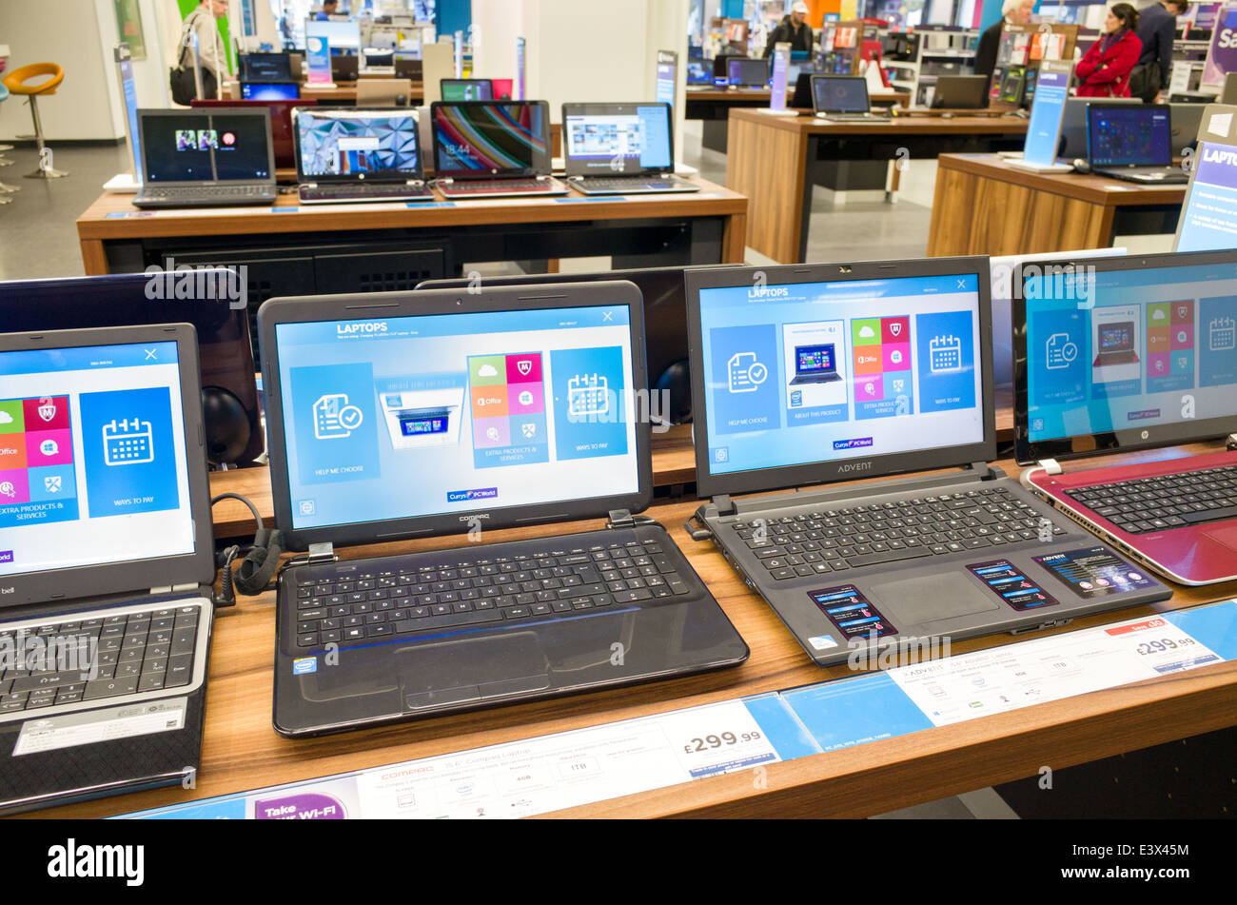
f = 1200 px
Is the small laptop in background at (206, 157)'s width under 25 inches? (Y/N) Y
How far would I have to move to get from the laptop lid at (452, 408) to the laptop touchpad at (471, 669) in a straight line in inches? Around 10.3 inches
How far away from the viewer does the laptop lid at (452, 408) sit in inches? Around 44.2 inches
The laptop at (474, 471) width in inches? Around 14.8 inches
